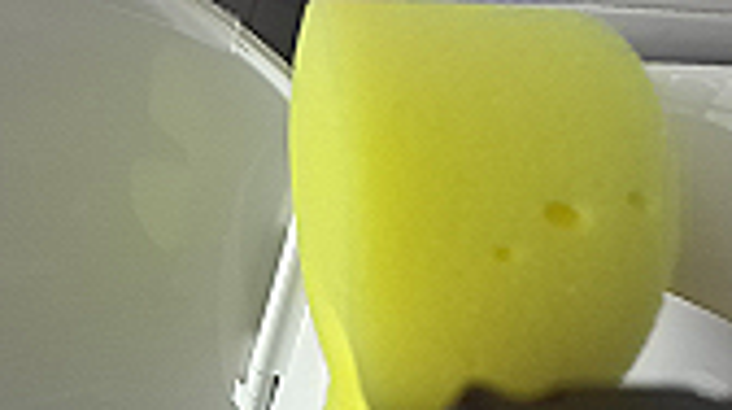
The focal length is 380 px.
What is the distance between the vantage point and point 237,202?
28.1 centimetres

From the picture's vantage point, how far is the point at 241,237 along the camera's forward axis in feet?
0.949

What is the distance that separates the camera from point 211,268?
11.28 inches

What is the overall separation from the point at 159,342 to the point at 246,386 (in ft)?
0.249

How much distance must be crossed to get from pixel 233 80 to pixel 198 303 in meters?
0.166

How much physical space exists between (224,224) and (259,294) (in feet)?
0.213

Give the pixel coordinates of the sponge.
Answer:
(481, 207)

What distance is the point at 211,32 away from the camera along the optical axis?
23.4cm

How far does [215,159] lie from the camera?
0.873ft

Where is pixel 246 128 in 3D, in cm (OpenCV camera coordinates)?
(-7.6, -5.6, 26.6)

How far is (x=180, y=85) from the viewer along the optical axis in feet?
0.800

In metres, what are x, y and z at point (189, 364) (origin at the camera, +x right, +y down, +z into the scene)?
(-0.130, 0.122, 0.298)

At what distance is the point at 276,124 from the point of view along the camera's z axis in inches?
10.76

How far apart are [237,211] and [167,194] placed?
1.90 inches

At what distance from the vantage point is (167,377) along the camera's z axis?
0.294m
